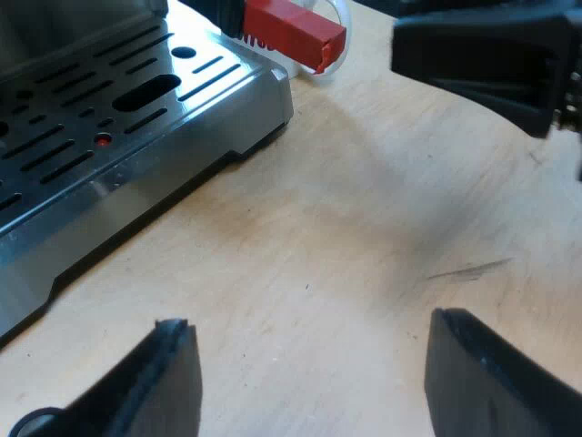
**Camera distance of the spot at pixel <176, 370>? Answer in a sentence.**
The camera is 101 mm from the spot at pixel <176, 370>.

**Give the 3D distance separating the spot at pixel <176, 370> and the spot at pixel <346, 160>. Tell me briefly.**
Looks like 357 mm.

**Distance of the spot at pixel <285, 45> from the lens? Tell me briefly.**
251 mm, roughly.

